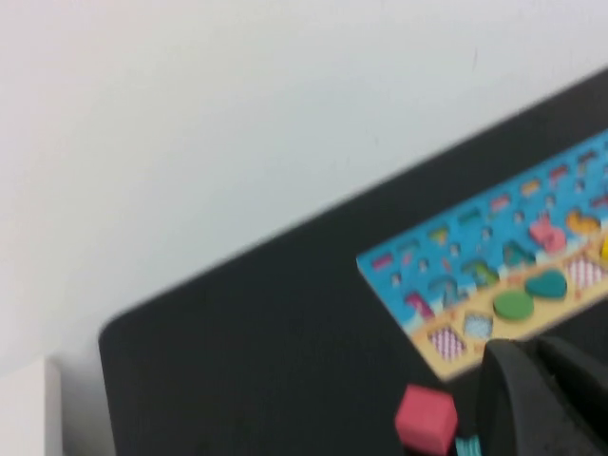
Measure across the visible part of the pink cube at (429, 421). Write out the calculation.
Real size ≈ 4.5 cm
Edges: (397, 411), (455, 430)
Size in the image = √((455 − 397)² + (430 − 411)²) = 61 px
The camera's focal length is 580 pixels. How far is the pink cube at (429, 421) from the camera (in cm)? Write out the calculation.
Depth = focal length × real size ÷ size in the image = 580 × 4.5 ÷ 61 = 42.8 cm
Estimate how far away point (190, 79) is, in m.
0.54
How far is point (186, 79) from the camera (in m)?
0.54
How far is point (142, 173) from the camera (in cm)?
56.9
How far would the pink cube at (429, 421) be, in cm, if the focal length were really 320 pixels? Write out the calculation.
Depth = focal length × real size ÷ size in the image = 320 × 4.5 ÷ 61 = 23.6 cm
